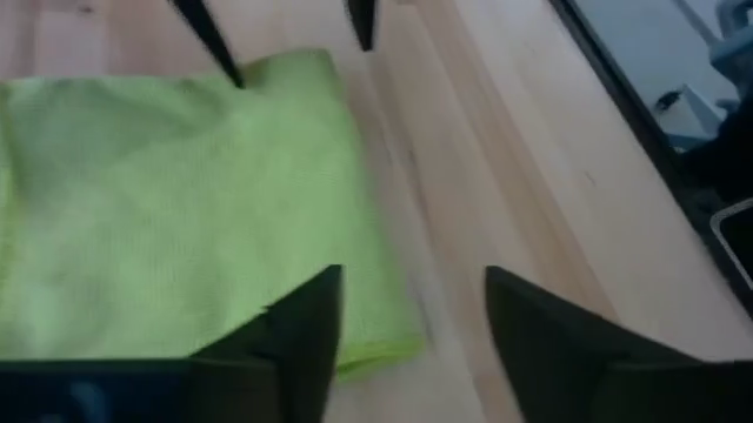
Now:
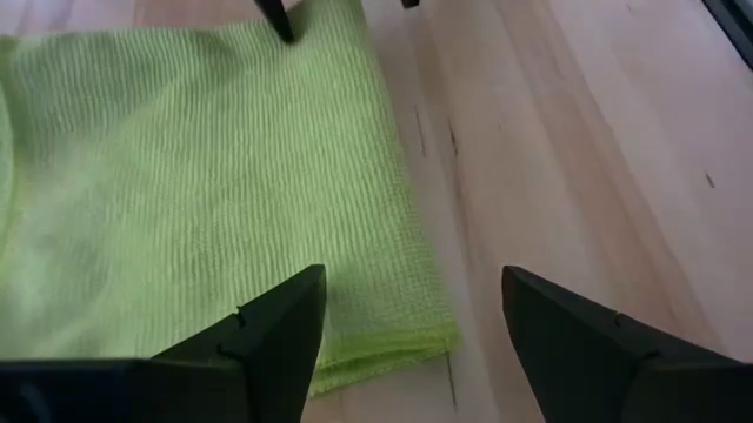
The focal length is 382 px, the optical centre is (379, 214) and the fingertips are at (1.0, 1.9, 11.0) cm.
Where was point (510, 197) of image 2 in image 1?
[459, 200]
